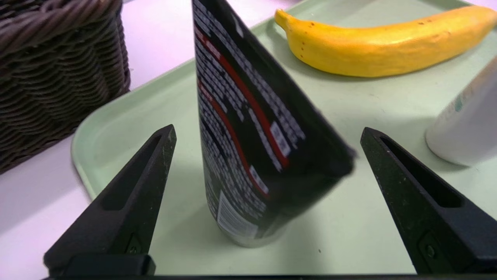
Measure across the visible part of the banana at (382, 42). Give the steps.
Actual span ≈ 16.8 cm
Edges: (288, 44), (481, 40)
Span in the image = √((481 − 288)² + (44 − 40)²) = 193 px
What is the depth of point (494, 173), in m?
0.167
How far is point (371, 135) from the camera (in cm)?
11.2
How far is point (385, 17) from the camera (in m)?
0.271
